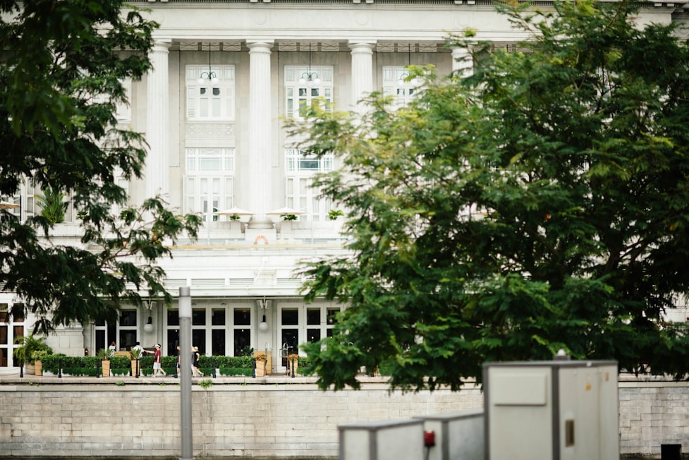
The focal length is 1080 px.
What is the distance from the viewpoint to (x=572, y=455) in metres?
13.1

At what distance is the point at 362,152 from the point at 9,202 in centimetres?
3638

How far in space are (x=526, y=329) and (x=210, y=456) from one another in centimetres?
2235

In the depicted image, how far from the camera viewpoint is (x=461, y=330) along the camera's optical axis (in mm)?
21249

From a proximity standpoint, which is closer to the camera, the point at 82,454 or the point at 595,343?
the point at 595,343

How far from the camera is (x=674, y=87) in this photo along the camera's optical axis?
2174 cm

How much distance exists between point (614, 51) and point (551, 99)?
6.86 ft

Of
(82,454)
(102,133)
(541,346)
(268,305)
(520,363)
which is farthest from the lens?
(268,305)

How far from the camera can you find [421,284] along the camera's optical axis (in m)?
20.8

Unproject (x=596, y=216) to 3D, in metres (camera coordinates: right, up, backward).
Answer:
(5.02, 0.27, -21.54)

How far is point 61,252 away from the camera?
24.1 m

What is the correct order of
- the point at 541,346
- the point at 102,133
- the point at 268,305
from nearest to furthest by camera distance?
the point at 541,346, the point at 102,133, the point at 268,305

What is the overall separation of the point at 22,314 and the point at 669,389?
973 inches

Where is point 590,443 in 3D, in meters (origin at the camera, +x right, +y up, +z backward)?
(3.06, -2.66, -13.44)

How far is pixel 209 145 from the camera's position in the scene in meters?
61.8

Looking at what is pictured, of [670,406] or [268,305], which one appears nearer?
[670,406]

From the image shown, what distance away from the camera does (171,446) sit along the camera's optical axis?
39.9 m

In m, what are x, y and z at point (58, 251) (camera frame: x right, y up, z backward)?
(-6.43, -0.48, -24.26)

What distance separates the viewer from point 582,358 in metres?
19.5

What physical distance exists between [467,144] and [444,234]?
6.29 ft

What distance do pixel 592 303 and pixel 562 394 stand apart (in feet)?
24.5

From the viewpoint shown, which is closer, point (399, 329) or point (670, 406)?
point (399, 329)

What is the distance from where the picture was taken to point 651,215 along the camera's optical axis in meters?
20.8
